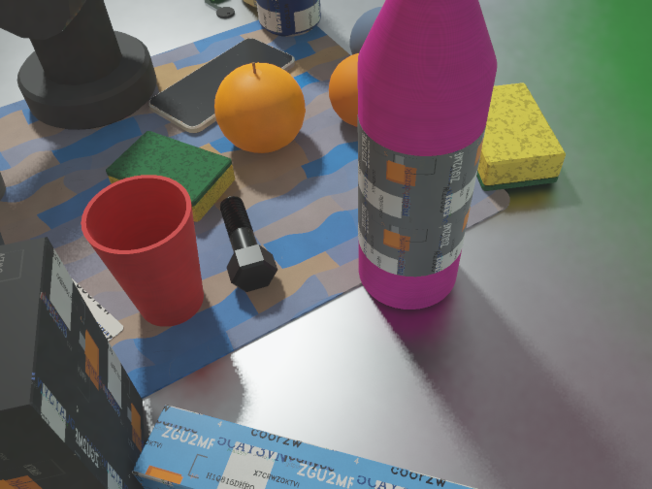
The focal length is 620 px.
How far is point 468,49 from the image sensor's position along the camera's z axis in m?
0.310

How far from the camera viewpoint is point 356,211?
1.721 feet

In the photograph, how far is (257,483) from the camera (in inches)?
13.52

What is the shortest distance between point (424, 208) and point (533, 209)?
18.5 cm

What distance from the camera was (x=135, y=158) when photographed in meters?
0.541

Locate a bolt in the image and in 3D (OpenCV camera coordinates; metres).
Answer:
(247, 255), at (-0.057, 0.008, 0.458)

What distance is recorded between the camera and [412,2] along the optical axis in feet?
0.982

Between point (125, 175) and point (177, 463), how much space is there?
0.266 metres

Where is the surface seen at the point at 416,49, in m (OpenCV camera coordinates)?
(0.045, -0.096, 0.307)

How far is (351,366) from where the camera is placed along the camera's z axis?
0.433 metres

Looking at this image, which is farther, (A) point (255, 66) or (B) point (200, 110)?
(B) point (200, 110)

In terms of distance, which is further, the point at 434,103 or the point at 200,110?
the point at 200,110

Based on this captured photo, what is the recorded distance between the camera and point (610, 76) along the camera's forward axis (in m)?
0.636

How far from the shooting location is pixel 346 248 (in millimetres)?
499

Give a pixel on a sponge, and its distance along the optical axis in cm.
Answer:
(177, 165), 53.4 cm

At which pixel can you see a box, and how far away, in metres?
[28,377], 0.245 metres

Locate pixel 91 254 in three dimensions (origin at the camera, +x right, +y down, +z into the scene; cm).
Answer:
(-18.8, 0.8, 50.6)

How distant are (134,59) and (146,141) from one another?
0.117 m

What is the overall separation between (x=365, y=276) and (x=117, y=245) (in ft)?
0.580

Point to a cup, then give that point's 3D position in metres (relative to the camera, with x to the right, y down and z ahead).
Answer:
(145, 223), at (-0.129, -0.015, 0.447)
